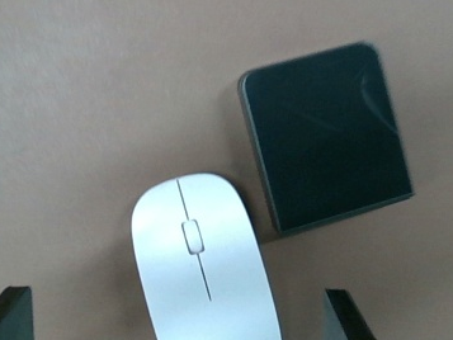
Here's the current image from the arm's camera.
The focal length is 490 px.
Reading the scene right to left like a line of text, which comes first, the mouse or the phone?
The phone

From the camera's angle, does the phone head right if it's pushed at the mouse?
No

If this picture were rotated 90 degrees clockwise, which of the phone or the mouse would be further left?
The mouse

